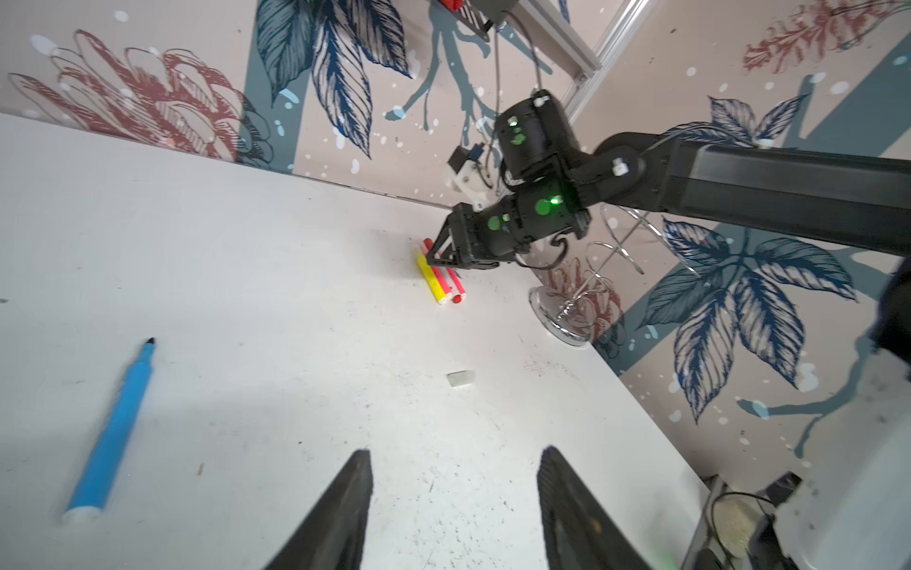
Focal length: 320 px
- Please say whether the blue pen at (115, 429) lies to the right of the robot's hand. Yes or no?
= no
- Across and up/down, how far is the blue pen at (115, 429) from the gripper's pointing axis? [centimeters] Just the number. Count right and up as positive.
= [-22.5, -9.3]
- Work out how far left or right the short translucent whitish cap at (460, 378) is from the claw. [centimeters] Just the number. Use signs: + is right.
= 1.4
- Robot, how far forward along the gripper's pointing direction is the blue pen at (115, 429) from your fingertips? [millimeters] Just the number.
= 91
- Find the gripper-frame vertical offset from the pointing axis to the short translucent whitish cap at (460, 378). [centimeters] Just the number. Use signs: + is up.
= -21.2
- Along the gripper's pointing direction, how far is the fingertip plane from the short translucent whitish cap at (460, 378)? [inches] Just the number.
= 10.3
